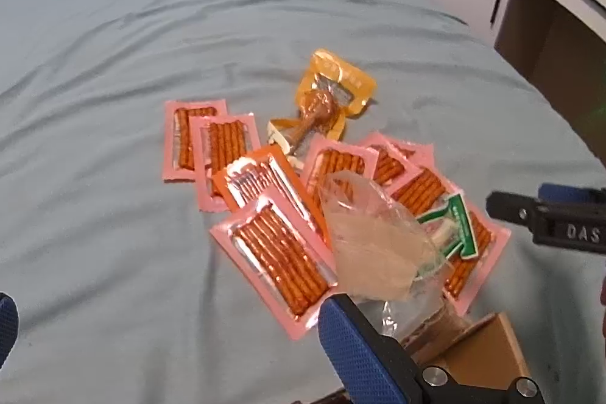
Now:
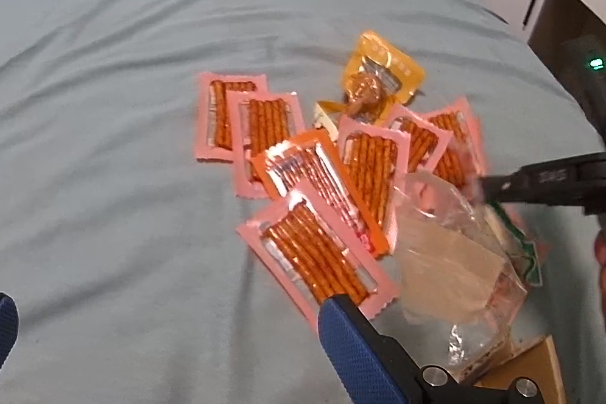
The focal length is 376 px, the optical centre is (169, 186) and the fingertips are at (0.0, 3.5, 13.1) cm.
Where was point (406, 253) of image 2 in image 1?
[336, 242]
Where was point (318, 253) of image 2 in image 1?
[282, 251]
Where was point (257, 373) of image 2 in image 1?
[225, 365]
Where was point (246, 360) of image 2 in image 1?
[214, 354]
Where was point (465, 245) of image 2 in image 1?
[389, 231]
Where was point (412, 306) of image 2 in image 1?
[347, 288]
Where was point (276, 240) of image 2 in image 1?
[245, 239]
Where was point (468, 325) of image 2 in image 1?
[399, 301]
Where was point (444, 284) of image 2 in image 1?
[375, 267]
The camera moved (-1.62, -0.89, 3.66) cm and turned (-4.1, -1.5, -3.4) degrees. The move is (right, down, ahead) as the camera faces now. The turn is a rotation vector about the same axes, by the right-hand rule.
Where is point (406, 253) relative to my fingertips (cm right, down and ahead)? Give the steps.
Match in image 1: (336, 242)
Lens distortion: too large to triangulate
Depth by eye ≈ 14.9 cm
Right of the camera ≈ 11.1 cm
Down from the camera ≈ 3.1 cm
From the fingertips = (right, down, depth) - fingertips = (11.1, 3.1, 14.9) - (0.0, 3.5, 13.1) = (11.1, -0.4, 1.8) cm
Between the fingers? no
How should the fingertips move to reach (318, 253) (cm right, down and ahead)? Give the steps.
Match in image 1: (282, 251)
Lens distortion: too large to triangulate
Depth by eye ≈ 25.0 cm
Right of the camera ≈ 10.6 cm
Down from the camera ≈ 4.8 cm
From the fingertips = (right, down, depth) - fingertips = (10.6, 4.8, 25.0) - (0.0, 3.5, 13.1) = (10.6, 1.3, 11.9) cm
Between the fingers? no
